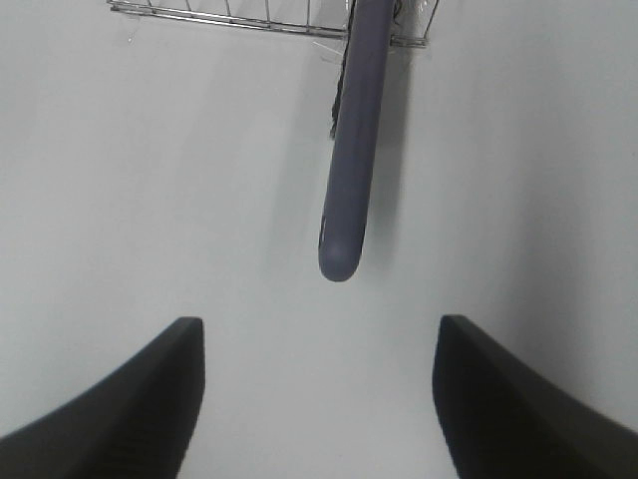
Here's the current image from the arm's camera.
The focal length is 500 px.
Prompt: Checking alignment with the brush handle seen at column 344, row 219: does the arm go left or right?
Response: right

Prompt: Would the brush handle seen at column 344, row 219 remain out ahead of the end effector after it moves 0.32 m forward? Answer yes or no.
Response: no

